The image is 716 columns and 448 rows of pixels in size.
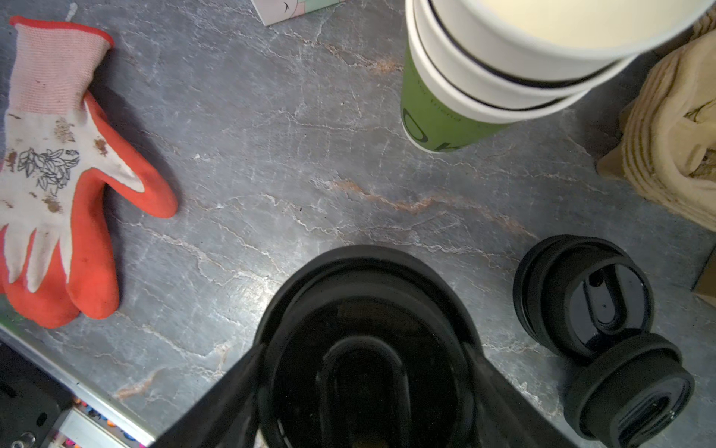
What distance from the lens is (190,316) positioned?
0.21m

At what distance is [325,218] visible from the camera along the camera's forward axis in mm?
208

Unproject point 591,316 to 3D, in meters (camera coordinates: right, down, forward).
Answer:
(0.160, 0.063, 0.173)

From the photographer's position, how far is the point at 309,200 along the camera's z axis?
0.21 m

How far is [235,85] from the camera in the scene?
0.693ft

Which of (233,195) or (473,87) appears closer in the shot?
(473,87)

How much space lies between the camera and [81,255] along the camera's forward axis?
7.43 inches

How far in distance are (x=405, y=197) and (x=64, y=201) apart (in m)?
0.26

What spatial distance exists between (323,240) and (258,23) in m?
0.18

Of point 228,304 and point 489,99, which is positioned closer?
point 489,99

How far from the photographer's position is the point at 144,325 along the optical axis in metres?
0.21

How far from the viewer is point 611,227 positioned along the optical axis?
20.7 centimetres

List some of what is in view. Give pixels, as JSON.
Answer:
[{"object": "black paper cup", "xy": [360, 271]}]

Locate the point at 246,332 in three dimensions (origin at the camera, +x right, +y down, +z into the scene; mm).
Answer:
(-93, 88, 207)

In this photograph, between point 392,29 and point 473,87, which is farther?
point 392,29

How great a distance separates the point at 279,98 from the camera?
211mm

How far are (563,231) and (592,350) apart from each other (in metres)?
0.08
